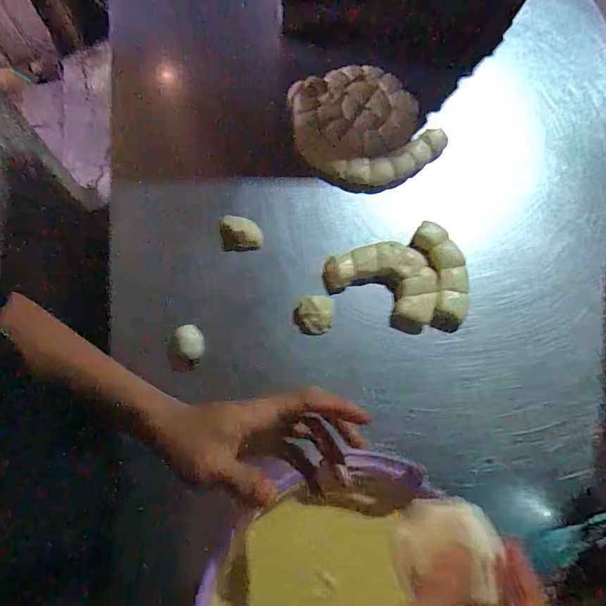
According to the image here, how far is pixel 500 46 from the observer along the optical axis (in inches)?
29.65

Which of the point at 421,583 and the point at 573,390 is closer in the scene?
the point at 421,583

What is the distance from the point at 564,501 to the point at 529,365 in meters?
0.156

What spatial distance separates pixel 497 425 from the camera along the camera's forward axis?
1.855ft

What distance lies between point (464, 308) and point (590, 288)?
184mm

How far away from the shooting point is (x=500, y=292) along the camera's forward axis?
0.609 metres

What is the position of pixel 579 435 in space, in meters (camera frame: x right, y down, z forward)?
(0.336, 0.159, 0.570)

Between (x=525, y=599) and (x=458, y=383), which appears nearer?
(x=525, y=599)

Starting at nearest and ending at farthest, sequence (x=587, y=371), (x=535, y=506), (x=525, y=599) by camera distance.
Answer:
1. (x=525, y=599)
2. (x=535, y=506)
3. (x=587, y=371)

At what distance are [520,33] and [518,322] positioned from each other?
20.30 inches

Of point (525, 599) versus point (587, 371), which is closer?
point (525, 599)

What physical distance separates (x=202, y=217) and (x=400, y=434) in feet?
1.265

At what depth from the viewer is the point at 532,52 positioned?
72.7 centimetres

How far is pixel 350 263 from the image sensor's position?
1.925ft

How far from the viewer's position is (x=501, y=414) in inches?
22.40

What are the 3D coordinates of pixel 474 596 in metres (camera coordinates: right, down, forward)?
(0.092, 0.159, 0.253)

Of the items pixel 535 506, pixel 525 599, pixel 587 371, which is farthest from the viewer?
pixel 587 371

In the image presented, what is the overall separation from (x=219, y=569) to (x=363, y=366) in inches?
11.43

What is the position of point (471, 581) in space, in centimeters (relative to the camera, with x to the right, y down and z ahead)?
(9.2, 15.3, 25.7)

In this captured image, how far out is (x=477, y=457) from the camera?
0.550 m

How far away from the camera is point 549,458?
55.9 cm

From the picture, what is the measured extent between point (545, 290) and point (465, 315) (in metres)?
0.122

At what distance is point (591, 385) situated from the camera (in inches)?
23.24
